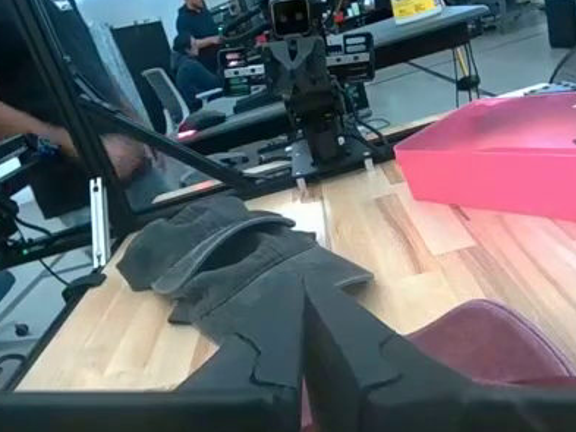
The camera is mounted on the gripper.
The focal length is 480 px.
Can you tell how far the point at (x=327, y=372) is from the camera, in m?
Approx. 0.082 m
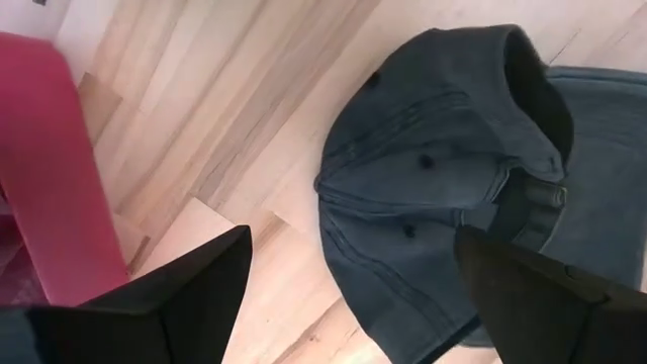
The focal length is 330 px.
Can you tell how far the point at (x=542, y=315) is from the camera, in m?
Approx. 0.070 m
